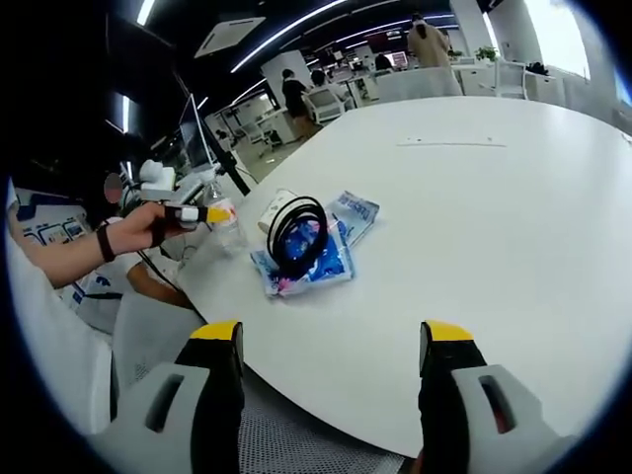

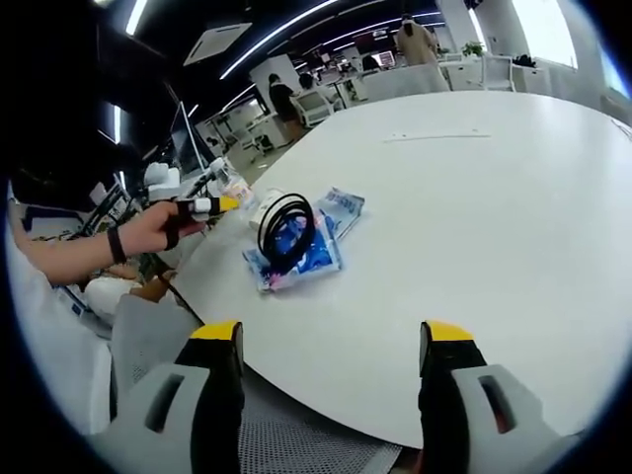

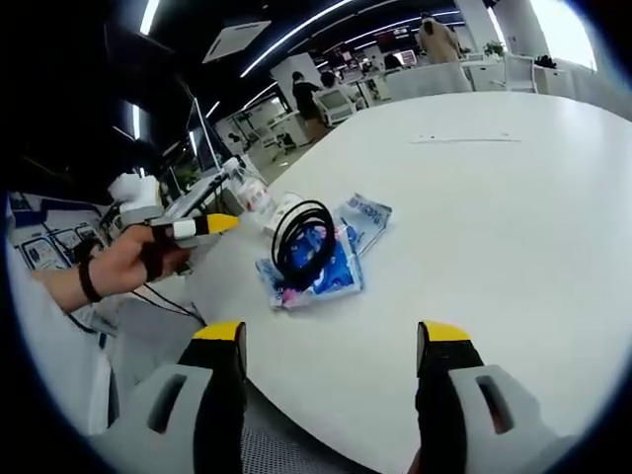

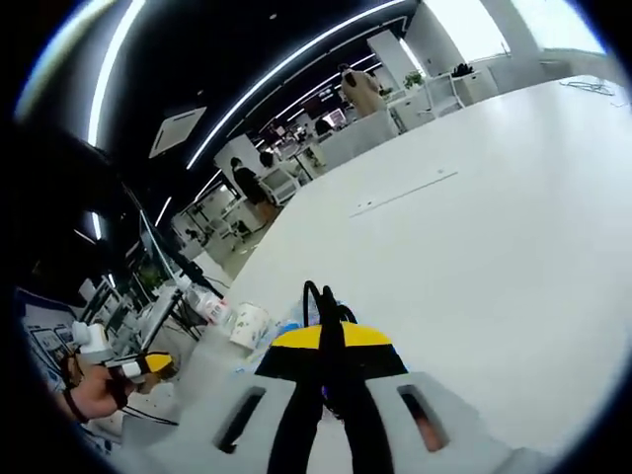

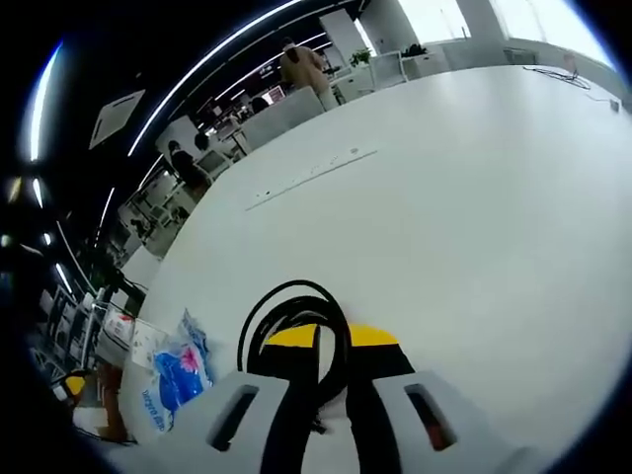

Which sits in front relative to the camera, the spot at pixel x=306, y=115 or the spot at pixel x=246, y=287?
The spot at pixel x=246, y=287.
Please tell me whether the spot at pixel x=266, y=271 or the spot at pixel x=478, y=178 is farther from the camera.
The spot at pixel x=266, y=271.
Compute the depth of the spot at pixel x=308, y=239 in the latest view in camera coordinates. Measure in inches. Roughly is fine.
10 inches.
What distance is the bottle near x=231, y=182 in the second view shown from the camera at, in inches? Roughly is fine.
15 inches.
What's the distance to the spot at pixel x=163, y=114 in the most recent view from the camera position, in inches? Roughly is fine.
131 inches.
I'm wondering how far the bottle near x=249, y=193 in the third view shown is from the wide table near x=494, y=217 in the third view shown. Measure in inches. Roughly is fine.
16 inches.
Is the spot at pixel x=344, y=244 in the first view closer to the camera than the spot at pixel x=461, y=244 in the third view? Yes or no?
No.
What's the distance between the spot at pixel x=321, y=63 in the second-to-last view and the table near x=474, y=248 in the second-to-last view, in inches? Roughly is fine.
237 inches.
